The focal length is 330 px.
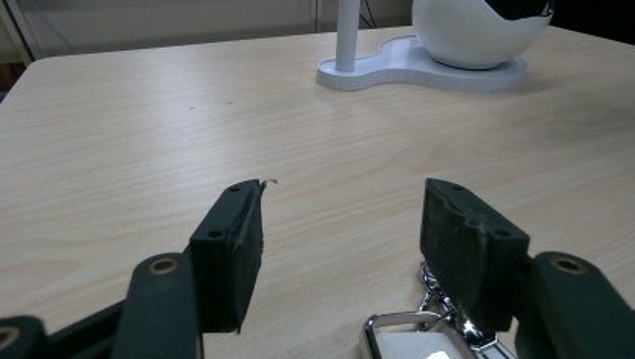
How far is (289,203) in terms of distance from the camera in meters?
0.196

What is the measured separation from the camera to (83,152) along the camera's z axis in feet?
0.748

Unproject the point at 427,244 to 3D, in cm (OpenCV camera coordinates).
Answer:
(3.2, 1.9, 9.8)

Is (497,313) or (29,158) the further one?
(29,158)

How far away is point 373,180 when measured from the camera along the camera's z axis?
0.712 ft

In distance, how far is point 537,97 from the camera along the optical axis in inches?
13.47

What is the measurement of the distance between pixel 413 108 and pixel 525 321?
264 mm

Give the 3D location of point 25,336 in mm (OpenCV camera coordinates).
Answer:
(-46, 25, 52)

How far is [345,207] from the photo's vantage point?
0.195m

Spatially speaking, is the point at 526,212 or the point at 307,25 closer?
the point at 526,212

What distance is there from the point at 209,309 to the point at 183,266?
0.045 ft

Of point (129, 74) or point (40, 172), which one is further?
point (129, 74)

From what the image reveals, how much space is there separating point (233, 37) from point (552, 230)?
4.889 ft

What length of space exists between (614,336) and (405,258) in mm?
119

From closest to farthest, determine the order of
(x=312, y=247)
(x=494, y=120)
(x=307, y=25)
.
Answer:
1. (x=312, y=247)
2. (x=494, y=120)
3. (x=307, y=25)

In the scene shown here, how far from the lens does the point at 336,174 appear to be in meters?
0.221

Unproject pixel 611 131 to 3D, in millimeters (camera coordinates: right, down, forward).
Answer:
(256, -42, 289)

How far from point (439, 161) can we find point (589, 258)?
0.101 metres

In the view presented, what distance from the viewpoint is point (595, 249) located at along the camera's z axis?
0.580 feet

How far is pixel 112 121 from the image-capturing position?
26.5cm

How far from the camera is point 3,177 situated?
0.667 ft

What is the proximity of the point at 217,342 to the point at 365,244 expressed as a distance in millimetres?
83

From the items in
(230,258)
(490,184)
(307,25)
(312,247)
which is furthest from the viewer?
(307,25)
